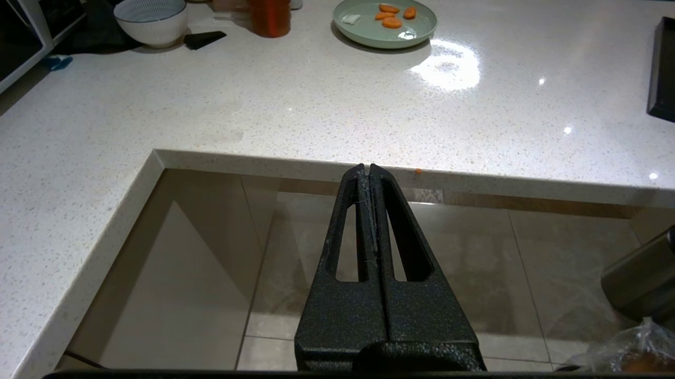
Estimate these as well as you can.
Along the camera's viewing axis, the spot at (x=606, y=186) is 43.8cm out.
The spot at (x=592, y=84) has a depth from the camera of 58.1cm.
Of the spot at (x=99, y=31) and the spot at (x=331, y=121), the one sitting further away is the spot at (x=99, y=31).
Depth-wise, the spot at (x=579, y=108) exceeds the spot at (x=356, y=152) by 8.1cm.
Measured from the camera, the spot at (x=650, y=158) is 47.1cm away.
